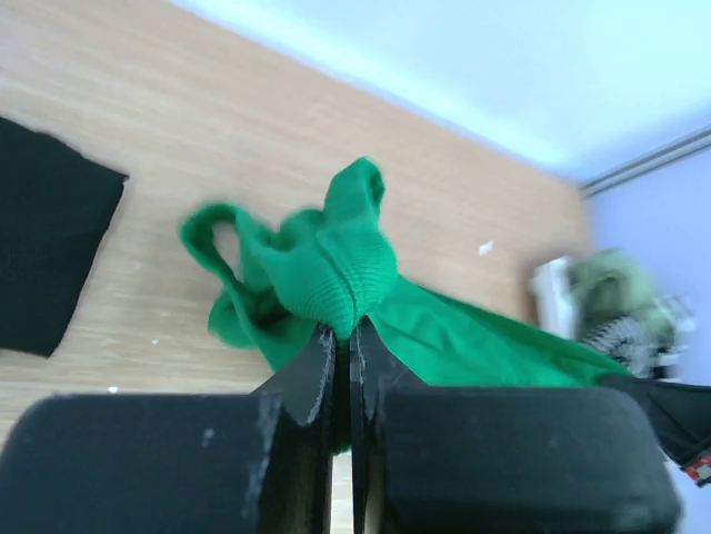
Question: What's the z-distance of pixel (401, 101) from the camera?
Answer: 64.3 centimetres

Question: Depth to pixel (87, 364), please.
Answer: 35.7 centimetres

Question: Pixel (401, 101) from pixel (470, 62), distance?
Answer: 10.8 centimetres

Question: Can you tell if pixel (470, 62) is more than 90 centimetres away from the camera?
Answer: no

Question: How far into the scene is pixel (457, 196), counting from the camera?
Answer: 65.0 centimetres

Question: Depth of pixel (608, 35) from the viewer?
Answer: 55.7 centimetres

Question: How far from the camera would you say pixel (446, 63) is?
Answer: 60.9 centimetres

